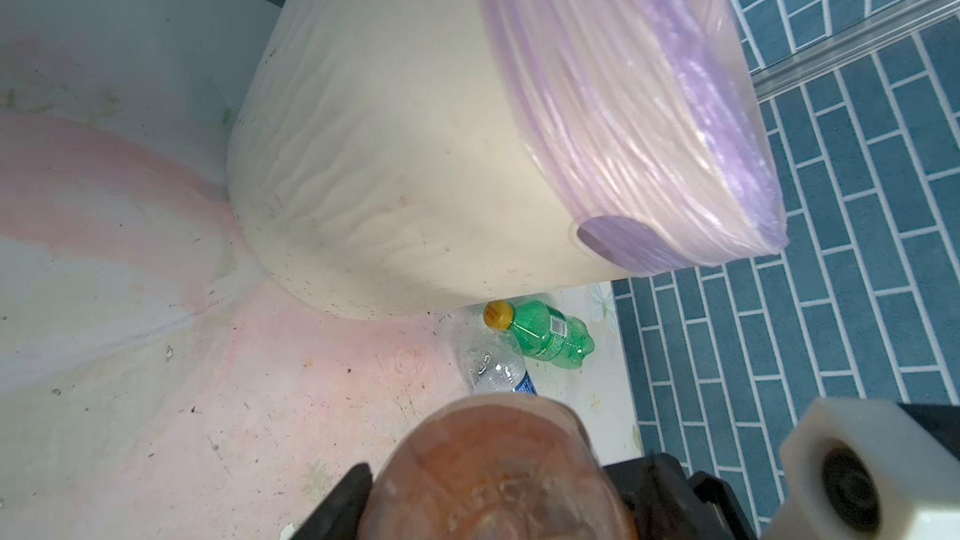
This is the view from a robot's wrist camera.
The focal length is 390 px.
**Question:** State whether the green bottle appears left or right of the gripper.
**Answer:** right

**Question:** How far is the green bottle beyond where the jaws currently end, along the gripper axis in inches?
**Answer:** approx. 11.5in

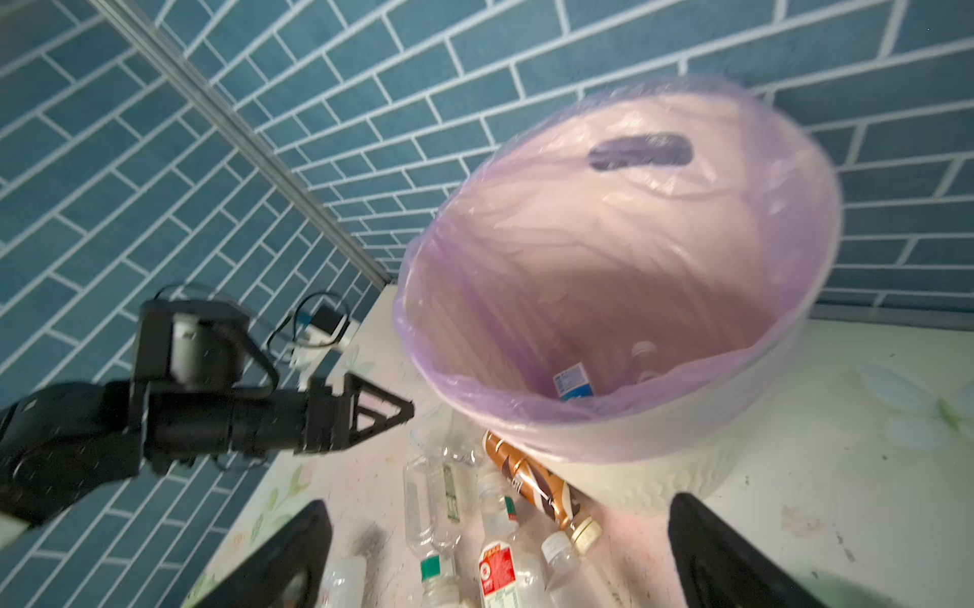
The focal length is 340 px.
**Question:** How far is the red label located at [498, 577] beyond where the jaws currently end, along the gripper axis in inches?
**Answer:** approx. 5.5in

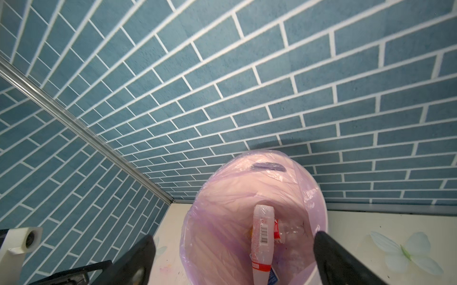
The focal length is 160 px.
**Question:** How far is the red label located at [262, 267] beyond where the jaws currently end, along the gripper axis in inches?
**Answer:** approx. 6.3in

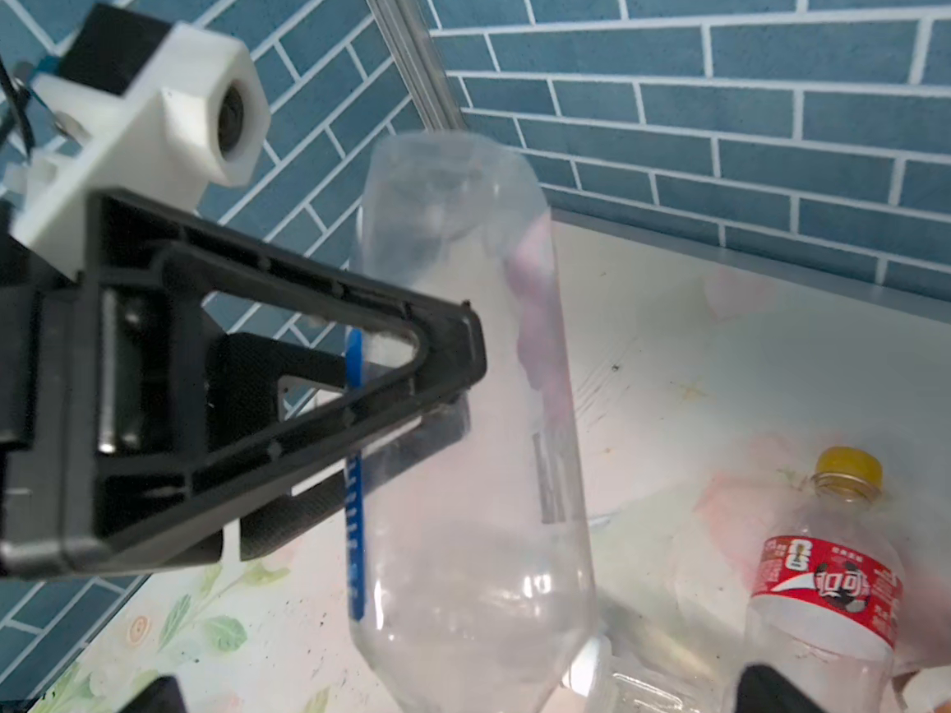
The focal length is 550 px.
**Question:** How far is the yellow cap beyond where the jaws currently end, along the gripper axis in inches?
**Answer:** approx. 7.5in

